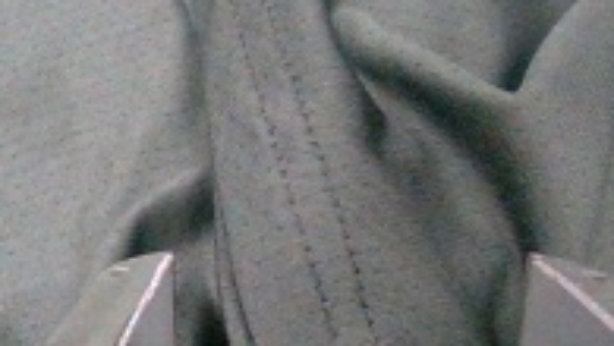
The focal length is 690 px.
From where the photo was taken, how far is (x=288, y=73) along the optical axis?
119 millimetres

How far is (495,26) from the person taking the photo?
0.133 metres

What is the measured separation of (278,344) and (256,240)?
0.054ft

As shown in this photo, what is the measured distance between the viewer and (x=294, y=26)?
125 mm

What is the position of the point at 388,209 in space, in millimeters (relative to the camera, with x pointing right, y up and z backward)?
(12, -6, -106)

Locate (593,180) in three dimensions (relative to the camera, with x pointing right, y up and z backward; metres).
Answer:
(0.048, -0.002, -0.116)

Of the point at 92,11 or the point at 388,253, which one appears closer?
the point at 388,253

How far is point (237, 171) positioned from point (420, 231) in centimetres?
3.0

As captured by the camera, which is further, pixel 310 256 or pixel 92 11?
pixel 92 11

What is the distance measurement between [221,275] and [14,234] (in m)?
0.040

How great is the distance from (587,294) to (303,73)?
5.9cm

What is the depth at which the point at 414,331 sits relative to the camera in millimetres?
96

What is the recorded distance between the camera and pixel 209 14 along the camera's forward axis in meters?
0.131

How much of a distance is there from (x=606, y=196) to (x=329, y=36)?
2.20 inches

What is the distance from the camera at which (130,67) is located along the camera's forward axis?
133 millimetres

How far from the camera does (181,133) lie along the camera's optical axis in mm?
124

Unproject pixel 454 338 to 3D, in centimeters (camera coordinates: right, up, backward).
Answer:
(2.1, -2.4, -9.8)

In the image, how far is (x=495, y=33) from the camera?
0.132 m

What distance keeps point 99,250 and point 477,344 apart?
0.061 metres

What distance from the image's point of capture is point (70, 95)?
0.132 m
